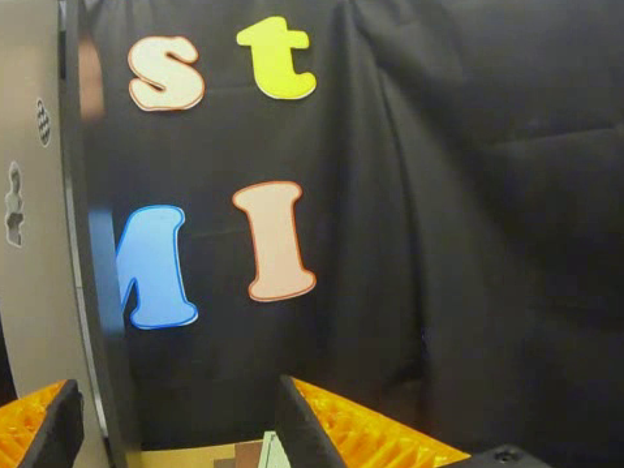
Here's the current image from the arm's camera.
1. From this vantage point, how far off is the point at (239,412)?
~36.5 inches
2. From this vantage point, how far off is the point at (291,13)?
~40.4 inches
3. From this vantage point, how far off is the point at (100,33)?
~31.1 inches
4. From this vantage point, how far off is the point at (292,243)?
~38.6 inches
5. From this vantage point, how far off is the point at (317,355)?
~39.0 inches
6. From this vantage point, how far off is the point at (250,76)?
~38.2 inches
